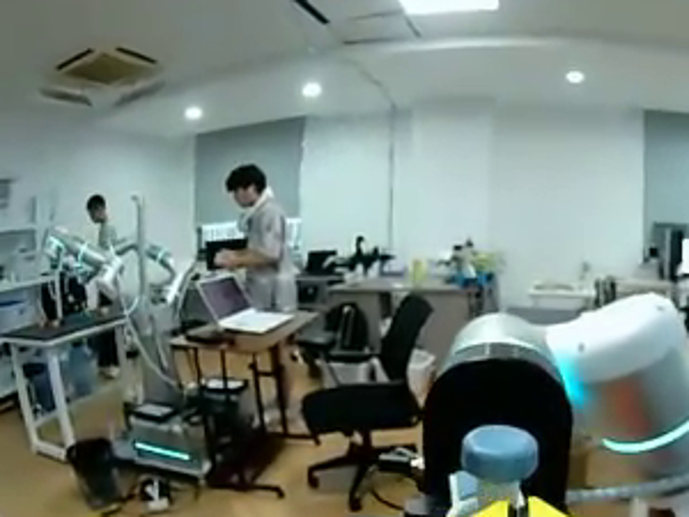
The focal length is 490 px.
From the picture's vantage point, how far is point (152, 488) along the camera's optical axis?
2.103 m

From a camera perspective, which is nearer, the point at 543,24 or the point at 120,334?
the point at 543,24

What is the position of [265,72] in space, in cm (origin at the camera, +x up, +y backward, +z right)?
(152.5, -385.6, -74.9)

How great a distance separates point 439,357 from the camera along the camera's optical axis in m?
3.565

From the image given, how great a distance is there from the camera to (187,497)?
83.20 inches

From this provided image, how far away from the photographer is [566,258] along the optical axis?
448.2cm

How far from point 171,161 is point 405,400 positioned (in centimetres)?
509.2

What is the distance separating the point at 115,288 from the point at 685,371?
256.2 centimetres

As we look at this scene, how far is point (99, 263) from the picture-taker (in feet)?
7.733

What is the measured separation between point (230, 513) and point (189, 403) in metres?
0.730

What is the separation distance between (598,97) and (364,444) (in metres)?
3.851

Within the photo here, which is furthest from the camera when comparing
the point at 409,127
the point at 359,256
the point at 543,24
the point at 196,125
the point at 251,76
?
the point at 196,125

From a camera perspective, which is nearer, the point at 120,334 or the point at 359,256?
the point at 120,334

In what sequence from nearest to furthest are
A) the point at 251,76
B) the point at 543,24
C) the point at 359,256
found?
the point at 543,24, the point at 251,76, the point at 359,256

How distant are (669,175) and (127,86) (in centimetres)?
536.4

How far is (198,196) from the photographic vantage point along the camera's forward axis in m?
6.237

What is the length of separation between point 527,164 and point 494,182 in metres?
0.377

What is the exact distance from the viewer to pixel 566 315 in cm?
214.3

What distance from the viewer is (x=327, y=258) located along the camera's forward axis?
481.8cm

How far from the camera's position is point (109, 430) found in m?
2.940

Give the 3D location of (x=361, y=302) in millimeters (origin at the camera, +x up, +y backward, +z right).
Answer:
(-332, -3747, 132)

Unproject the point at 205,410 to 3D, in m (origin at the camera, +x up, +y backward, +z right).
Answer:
(-0.700, -2.278, -0.725)

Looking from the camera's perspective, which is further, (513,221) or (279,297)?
(513,221)
